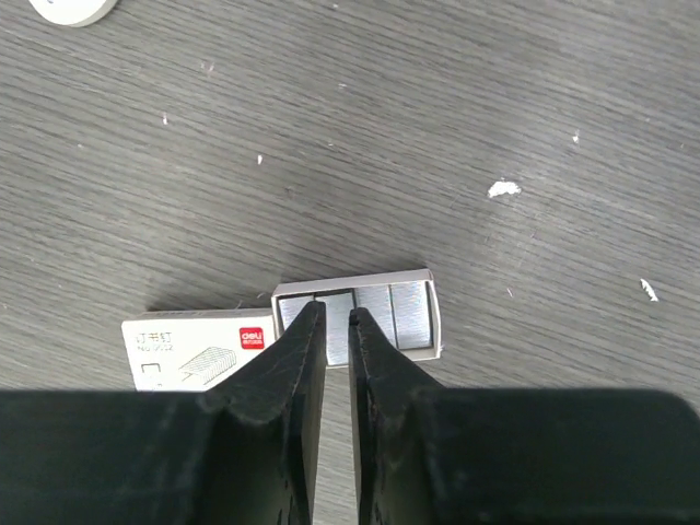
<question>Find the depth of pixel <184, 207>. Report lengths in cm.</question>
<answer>Pixel <184, 207> appears at a camera distance of 16.9cm.</answer>
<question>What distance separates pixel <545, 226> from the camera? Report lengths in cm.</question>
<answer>Seen from the camera, pixel <545, 226> lies at a depth of 16.3cm.</answer>
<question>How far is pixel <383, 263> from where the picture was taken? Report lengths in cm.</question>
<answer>The z-distance from the camera to pixel <383, 263> is 17.0cm.</answer>
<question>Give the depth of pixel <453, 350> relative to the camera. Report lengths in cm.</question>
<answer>The distance from the camera to pixel <453, 350> comes out to 17.9cm.</answer>
